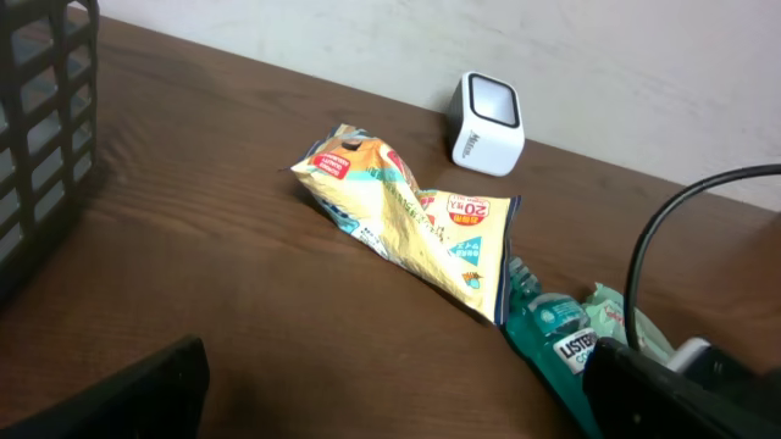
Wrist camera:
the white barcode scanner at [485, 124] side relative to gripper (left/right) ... right
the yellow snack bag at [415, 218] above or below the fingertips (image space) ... above
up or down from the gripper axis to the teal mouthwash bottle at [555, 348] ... down
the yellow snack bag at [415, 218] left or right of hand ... right
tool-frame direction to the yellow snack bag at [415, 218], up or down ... down
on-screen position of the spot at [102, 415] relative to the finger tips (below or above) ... below
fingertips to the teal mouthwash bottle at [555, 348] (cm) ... 24.1
